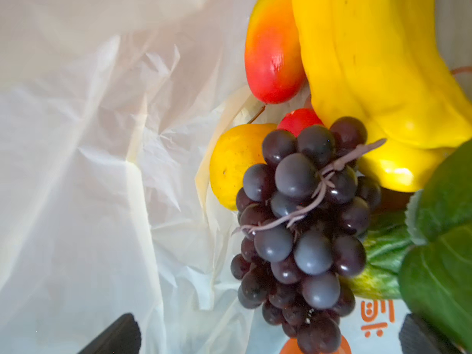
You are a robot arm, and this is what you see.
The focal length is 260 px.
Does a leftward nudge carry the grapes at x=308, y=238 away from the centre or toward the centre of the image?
Toward the centre.
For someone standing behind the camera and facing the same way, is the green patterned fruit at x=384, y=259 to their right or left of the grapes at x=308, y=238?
Right.
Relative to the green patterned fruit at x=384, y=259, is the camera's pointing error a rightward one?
No.
